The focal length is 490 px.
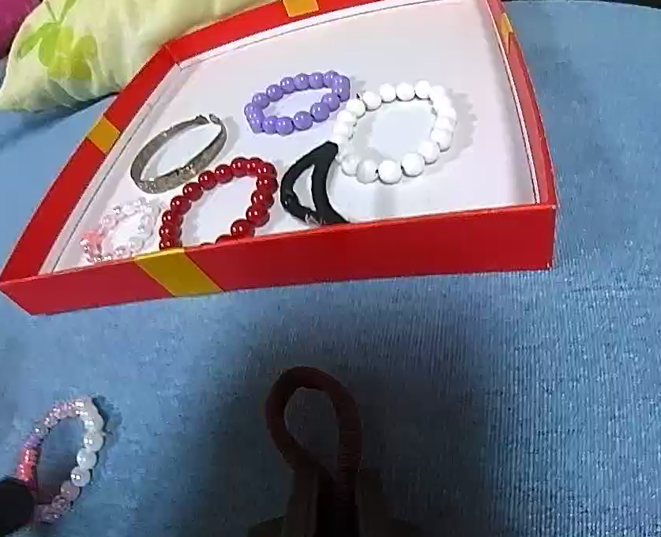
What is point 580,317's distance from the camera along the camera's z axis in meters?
0.14

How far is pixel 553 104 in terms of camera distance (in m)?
0.21

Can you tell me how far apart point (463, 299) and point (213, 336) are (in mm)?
93

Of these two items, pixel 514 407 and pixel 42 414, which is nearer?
pixel 514 407

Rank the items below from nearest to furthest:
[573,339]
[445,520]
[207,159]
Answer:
[445,520]
[573,339]
[207,159]

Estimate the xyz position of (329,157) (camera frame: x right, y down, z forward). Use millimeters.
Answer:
(0, -45, 193)

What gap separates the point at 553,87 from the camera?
0.731 feet

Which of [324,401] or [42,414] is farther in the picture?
[42,414]

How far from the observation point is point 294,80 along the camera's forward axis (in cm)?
26.7

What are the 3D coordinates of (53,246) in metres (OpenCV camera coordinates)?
(-0.166, -0.019, 0.260)

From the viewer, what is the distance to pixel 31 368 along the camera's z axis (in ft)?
0.69

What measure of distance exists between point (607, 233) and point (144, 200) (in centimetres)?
22.3

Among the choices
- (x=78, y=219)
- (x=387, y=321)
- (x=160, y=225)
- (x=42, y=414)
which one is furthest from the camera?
(x=78, y=219)

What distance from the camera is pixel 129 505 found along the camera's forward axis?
0.14m

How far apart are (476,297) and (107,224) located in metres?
0.20

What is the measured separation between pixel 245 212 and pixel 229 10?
24.2 cm

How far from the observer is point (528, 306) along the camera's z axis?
0.485ft

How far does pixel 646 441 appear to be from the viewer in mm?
108

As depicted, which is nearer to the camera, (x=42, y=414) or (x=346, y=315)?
(x=346, y=315)

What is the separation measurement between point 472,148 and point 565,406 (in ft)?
0.38

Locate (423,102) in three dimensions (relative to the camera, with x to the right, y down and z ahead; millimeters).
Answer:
(46, -84, 230)

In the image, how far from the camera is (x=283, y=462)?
13.9 centimetres

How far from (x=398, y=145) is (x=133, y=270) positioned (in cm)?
12.5
